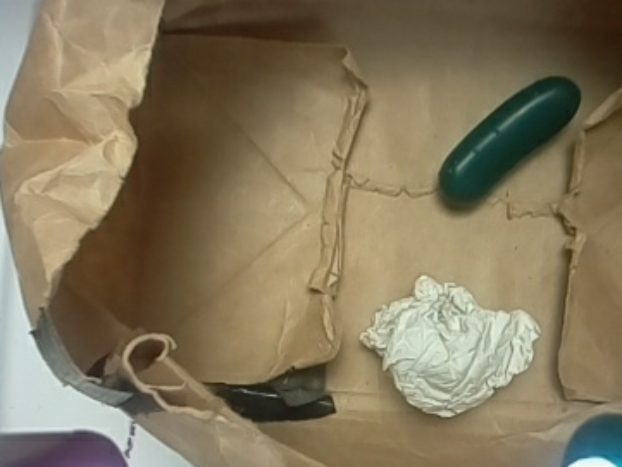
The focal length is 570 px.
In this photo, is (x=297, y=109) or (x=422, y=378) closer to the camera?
(x=422, y=378)

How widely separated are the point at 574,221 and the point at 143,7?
0.630ft

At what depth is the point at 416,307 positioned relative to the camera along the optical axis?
21.6cm

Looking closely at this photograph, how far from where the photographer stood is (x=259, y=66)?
0.837ft

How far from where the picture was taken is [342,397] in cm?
24.1

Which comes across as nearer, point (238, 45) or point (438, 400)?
point (438, 400)

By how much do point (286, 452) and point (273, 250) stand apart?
131 mm

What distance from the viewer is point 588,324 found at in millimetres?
236

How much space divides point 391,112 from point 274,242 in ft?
0.257

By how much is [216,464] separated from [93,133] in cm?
8.7

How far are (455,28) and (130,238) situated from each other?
17.0 centimetres

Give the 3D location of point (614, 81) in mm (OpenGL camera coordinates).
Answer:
(136, 69, -250)

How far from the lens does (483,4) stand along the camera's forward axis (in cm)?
24.6

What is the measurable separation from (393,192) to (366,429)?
103 millimetres

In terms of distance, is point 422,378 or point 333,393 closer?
point 422,378

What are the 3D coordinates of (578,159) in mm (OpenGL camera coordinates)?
(114, 32, -240)

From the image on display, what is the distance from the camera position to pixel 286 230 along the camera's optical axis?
0.817 ft

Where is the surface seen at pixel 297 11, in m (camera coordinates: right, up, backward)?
(-0.006, 0.098, -0.254)

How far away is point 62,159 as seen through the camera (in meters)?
0.144

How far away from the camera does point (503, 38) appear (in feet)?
0.834

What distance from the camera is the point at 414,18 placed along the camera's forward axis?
0.830 feet
